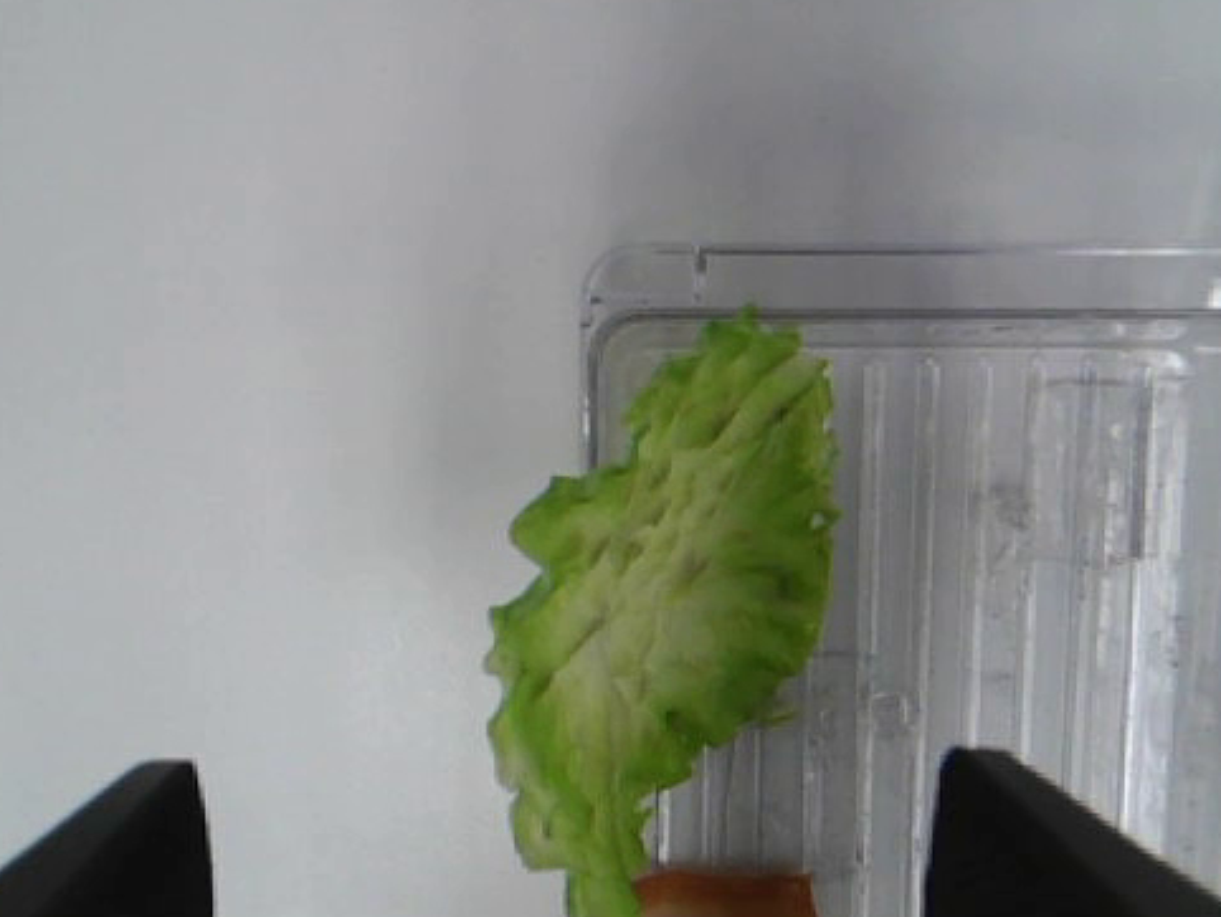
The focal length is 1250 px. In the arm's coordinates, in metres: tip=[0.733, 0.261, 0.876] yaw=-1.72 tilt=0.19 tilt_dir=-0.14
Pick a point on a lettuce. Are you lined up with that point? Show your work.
Lettuce: at (667, 614)
Going straight down, the gripper lands at: (556, 657)
Gap right in the picture ≈ 0.022 m
Gap up in the picture ≈ -0.008 m (measured parallel to the ground, though from here the point appears above the landing spot)
Picture right, in the arm's axes = (cos(yaw), sin(yaw)) = (cos(-1.72), sin(-1.72)) = (-0.149, -0.989)
Picture up, in the arm's axes = (-sin(yaw), cos(yaw)) = (0.989, -0.149)
Move = gap right × picture right + gap up × picture up = 0.022 × (-0.149, -0.989) + (-0.008) × (0.989, -0.149) = (-0.011, -0.021) m
Target = tip + move = (0.733, 0.261) + (-0.011, -0.021) = (0.722, 0.240) m
Distance to move = √((-0.011)² + (-0.021)²) = 0.024 m
Lined up (within 0.02 m)? 0.024 ≥ 0.02, so no
